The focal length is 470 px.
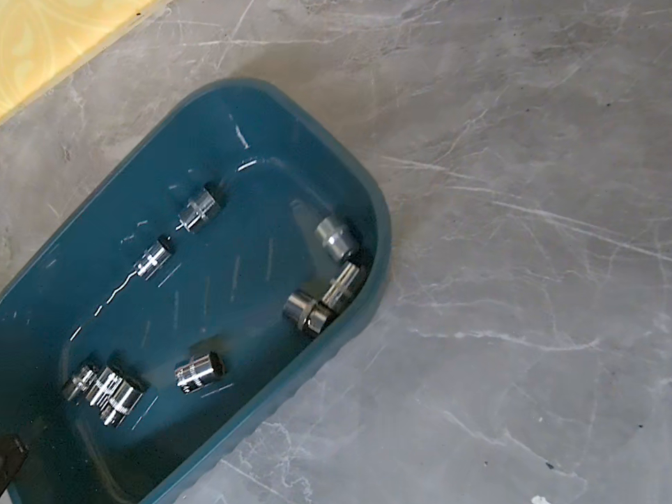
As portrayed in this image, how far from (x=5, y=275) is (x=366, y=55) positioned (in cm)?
32.9

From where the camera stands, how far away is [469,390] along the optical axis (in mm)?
259

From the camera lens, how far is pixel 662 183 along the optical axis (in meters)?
0.28

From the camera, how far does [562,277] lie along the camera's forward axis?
27.2 cm

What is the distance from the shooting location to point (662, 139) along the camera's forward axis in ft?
0.94

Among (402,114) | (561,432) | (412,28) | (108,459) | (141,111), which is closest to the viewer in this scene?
(561,432)

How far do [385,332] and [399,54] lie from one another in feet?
0.57

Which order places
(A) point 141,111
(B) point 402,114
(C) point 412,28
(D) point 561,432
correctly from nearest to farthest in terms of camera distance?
(D) point 561,432 → (B) point 402,114 → (C) point 412,28 → (A) point 141,111

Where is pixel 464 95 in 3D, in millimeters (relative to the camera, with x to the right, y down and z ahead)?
(72, -86, 319)

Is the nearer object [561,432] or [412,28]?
[561,432]

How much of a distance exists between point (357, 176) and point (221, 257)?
0.11 m

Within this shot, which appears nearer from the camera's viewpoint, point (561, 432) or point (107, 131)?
point (561, 432)

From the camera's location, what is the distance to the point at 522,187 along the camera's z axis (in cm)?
29.2

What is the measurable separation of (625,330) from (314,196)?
6.74 inches

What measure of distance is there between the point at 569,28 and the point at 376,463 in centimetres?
25.6

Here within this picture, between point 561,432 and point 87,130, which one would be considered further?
point 87,130

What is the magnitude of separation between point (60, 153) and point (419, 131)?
0.30 metres

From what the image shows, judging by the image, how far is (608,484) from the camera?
0.775ft

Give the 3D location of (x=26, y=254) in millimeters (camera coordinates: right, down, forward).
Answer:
(-263, 0, 355)

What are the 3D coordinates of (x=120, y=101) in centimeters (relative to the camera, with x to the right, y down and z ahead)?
(-18.7, -12.2, 38.9)

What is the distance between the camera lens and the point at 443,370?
0.869 feet

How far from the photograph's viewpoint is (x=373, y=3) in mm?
360

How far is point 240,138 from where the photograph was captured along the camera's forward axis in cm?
31.2
